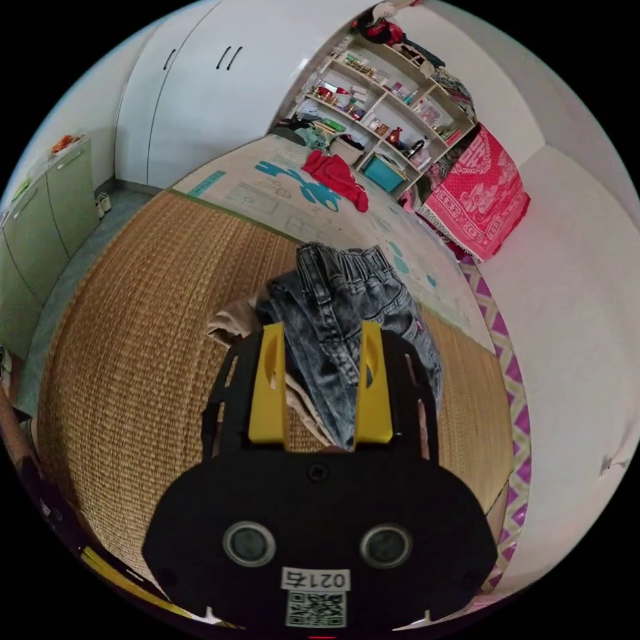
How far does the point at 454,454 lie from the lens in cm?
44.3

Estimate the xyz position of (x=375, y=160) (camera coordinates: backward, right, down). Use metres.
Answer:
(-1.308, 0.471, -1.397)

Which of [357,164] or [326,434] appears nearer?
[326,434]

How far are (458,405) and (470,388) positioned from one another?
194mm

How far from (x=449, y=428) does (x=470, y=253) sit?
1739mm

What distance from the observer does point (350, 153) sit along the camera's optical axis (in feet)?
4.103

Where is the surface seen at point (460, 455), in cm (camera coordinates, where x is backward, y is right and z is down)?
(-45.4, 47.8, 46.4)

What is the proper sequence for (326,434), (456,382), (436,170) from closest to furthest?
(326,434), (456,382), (436,170)

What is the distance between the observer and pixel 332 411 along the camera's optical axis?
217 mm

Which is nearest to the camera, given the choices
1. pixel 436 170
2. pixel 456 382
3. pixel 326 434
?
pixel 326 434

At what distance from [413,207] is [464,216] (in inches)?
18.39

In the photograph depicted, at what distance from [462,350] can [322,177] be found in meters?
1.058

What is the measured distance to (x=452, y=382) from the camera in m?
0.597

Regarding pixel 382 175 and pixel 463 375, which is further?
pixel 382 175

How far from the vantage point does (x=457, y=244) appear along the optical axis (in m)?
1.443

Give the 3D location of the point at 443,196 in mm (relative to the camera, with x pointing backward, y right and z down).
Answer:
(-1169, 974, -990)

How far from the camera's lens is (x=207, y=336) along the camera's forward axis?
26.1cm

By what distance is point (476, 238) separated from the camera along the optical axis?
4.371 ft

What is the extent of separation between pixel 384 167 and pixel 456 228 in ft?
2.722

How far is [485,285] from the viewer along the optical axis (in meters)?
1.407

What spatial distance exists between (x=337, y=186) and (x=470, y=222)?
1.329 metres

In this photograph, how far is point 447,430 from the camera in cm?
46.8

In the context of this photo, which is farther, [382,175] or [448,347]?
[382,175]
